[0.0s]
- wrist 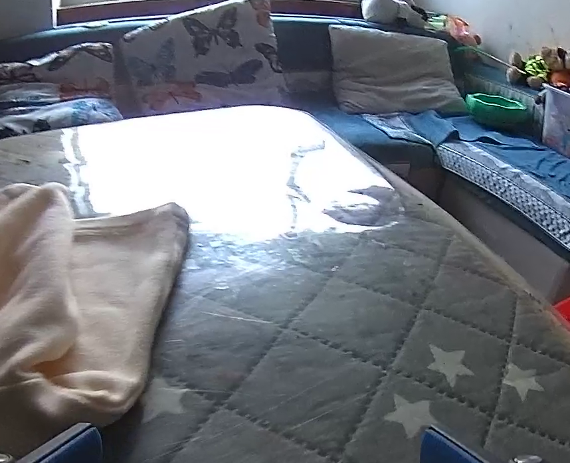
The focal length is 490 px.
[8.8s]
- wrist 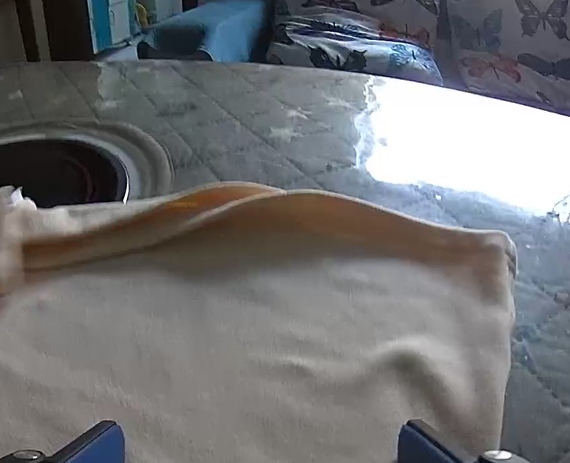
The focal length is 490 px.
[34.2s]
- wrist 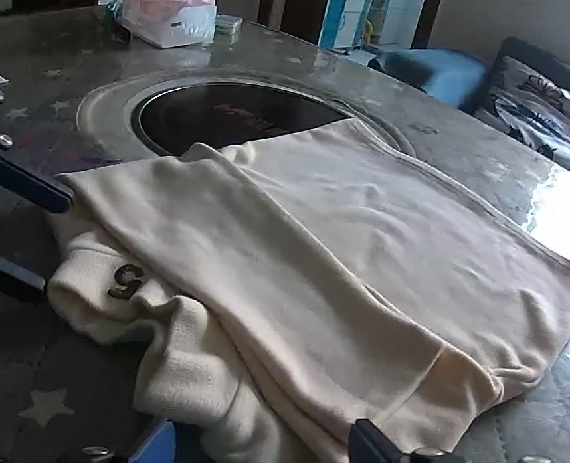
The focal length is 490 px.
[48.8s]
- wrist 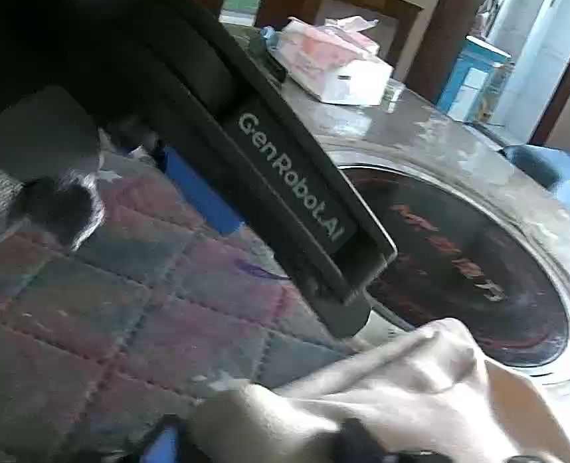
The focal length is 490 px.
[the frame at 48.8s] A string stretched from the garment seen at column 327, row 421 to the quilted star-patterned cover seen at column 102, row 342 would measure 0.10 m.
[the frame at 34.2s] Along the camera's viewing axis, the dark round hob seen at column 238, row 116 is 0.47 m out.
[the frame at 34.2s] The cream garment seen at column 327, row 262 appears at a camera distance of 0.27 m.
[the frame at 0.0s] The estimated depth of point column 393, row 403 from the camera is 0.19 m.
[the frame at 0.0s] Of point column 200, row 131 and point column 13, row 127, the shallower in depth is point column 200, row 131.
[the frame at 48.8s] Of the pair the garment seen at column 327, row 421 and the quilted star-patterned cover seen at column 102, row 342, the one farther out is the quilted star-patterned cover.
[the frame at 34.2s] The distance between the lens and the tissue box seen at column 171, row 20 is 0.60 m.
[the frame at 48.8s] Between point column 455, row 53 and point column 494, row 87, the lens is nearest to point column 455, row 53.
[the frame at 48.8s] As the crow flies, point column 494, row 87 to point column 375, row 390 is 3.96 m.
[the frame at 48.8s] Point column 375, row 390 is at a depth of 0.18 m.
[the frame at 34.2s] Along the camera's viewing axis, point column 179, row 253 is 0.25 m out.
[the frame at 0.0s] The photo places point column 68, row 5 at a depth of 2.18 m.
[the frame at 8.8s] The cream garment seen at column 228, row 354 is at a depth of 0.19 m.
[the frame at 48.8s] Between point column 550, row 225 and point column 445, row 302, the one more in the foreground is point column 445, row 302.
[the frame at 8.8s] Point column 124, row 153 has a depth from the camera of 0.35 m.
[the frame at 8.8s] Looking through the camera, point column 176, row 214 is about 0.25 m away.
